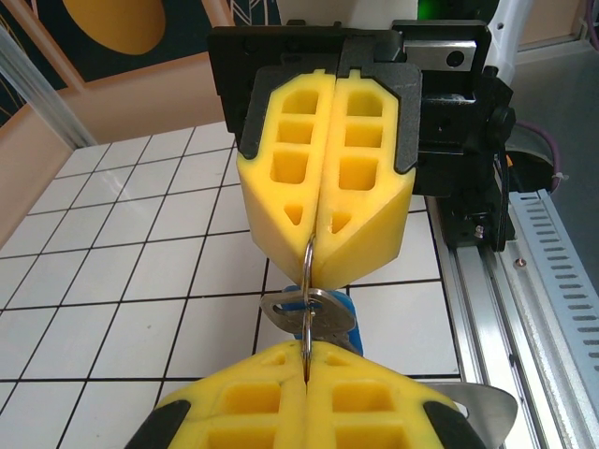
Tell me the distance between the camera and the spot at pixel column 483, row 45. Approximately 13.2 cm
Distance of the spot at pixel column 400, row 265 from camera < 25 cm? Reply YES or NO. NO
Ranking the spot at pixel column 543, row 216 and the spot at pixel column 417, row 359 by distance from the camera, which comes out farther? The spot at pixel column 543, row 216
At what distance from the camera does the spot at pixel column 384, row 314 appear? Approximately 37.9 cm
Depth of the spot at pixel column 126, row 94 from the viewer? Approximately 76.9 cm
